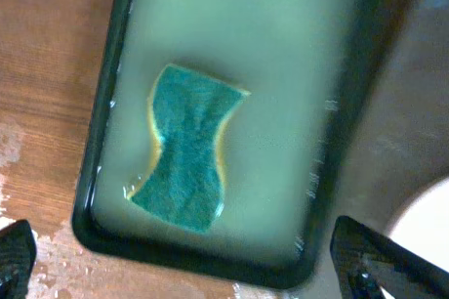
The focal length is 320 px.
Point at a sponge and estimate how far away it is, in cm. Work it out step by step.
Pixel: (194, 102)
Edges: (169, 222), (203, 74)
Size in the image = √((203 - 169)² + (222 - 74)²) = 152 px
Actual size ≈ 11.4 cm
Distance = focal length × actual size / size in the image = 320 × 11.4 / 152 = 24.0 cm
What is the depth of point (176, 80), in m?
0.238
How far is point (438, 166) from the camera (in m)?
0.267
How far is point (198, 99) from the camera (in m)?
0.239
